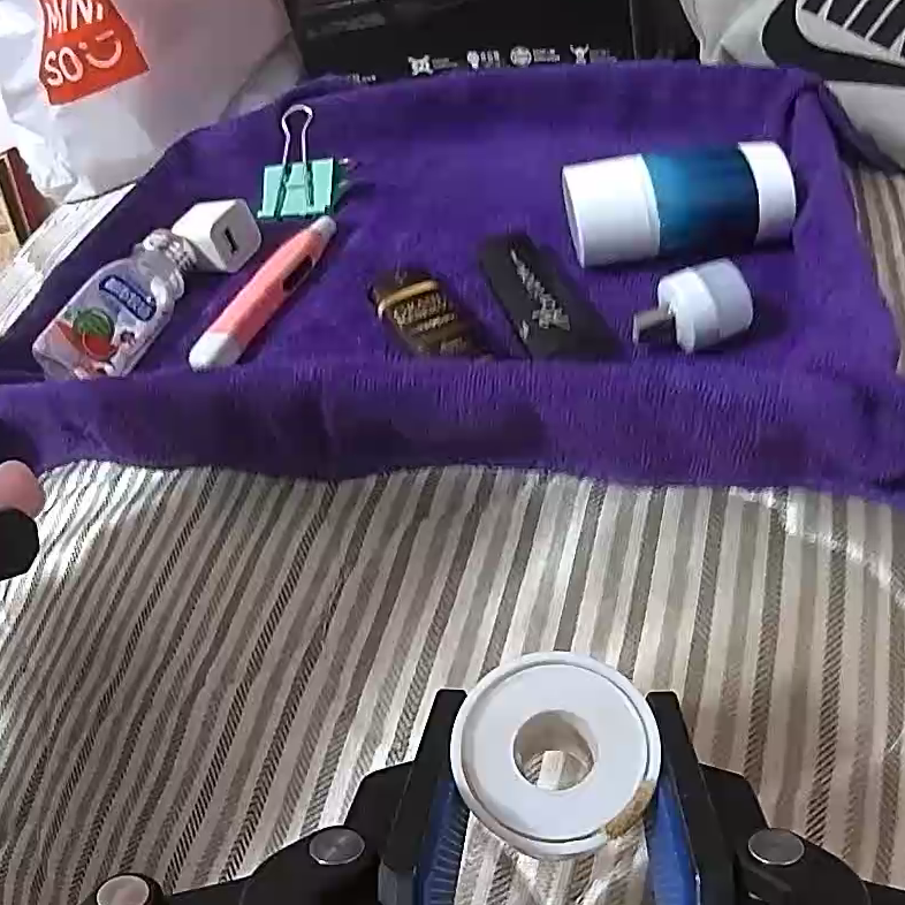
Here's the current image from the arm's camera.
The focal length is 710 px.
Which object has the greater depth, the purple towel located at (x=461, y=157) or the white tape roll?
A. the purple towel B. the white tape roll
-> A. the purple towel
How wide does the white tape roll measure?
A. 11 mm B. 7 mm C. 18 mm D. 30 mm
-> D. 30 mm
